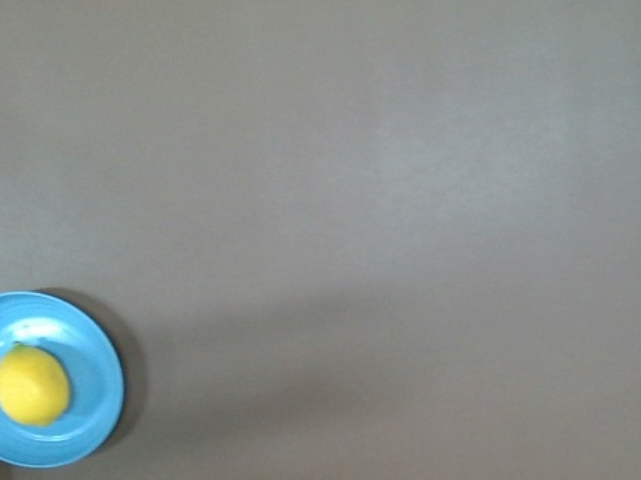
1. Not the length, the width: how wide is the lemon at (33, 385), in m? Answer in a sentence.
To fit around the lemon at (33, 385), the fingers should spread 0.080 metres.
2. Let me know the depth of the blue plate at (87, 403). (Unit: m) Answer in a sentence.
The range from the camera to the blue plate at (87, 403) is 0.588 metres.
